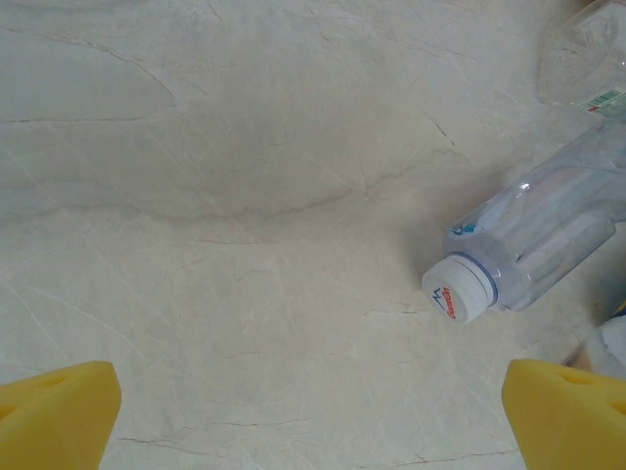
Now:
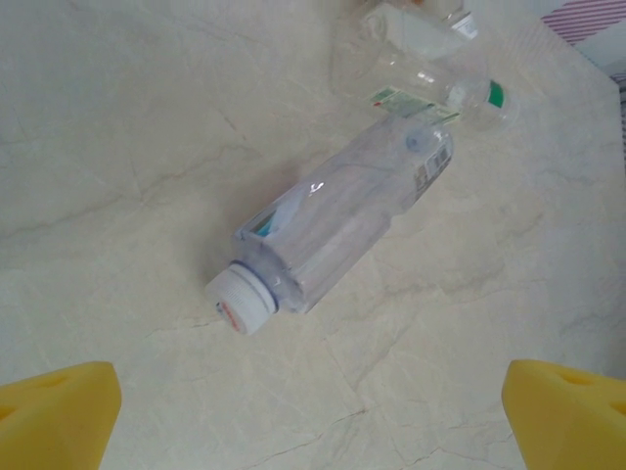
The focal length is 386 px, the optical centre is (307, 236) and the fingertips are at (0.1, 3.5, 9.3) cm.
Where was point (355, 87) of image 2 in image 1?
[567, 93]
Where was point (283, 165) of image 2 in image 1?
[488, 171]
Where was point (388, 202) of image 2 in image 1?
[613, 206]
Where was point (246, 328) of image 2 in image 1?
[467, 314]
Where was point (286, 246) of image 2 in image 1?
[509, 240]
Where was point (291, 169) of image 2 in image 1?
[496, 175]
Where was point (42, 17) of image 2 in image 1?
[303, 48]
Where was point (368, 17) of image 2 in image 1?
[588, 20]
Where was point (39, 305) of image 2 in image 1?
[289, 275]
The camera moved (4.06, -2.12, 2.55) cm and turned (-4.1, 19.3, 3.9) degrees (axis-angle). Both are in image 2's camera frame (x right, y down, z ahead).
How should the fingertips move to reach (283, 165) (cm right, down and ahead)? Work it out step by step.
Match in image 1: (488, 171)
Lens distortion: small
Without the rotation = (488, 171) rotated by (4.1, -19.3, -3.9) degrees = (343, 142)
Parallax in x = 343 − 283 = 60 px
Pixels from centre = 343 − 307 = 36 px
Depth = (focal length × move right − pixels from centre × move ahead) ÷ parallax = (386 × 4.06 − 36 × 2.55) ÷ 60 = (1567.16 − 91.8) ÷ 60 = 1475.36 ÷ 60 = 24.6 cm
Right of the camera = (x − centre x) × depth ÷ focal length = (283 − 307) × 24.6 ÷ 386 = -1.5 cm
Down from the camera = (y − centre y) × depth ÷ focal length = (165 − 236) × 24.6 ÷ 386 = -4.5 cm
Offset = (right, down, depth) − fingertips = (-1.5, -4.5, 24.6) − (0.1, 3.5, 9.3) = (-1.6, -8.0, 15.3) cm
Between the fingers? no
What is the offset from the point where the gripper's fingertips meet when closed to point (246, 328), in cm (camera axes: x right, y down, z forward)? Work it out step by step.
Match in image 1: (467, 314)
Lens distortion: small
Without the rotation = (467, 314) rotated by (4.1, -19.3, -3.9) degrees = (331, 275)
Parallax in x = 331 − 246 = 85 px
Pixels from centre = 331 − 307 = 24 px
Depth = (focal length × move right − pixels from centre × move ahead) ÷ parallax = (386 × 4.06 − 24 × 2.55) ÷ 85 = (1567.16 − 61.2) ÷ 85 = 1505.96 ÷ 85 = 17.7 cm
Right of the camera = (x − centre x) × depth ÷ focal length = (246 − 307) × 17.7 ÷ 386 = -2.8 cm
Down from the camera = (y − centre y) × depth ÷ focal length = (328 − 236) × 17.7 ÷ 386 = 4.2 cm
Offset = (right, down, depth) − fingertips = (-2.8, 4.2, 17.7) − (0.1, 3.5, 9.3) = (-2.9, 0.7, 8.4) cm
Between the fingers? no
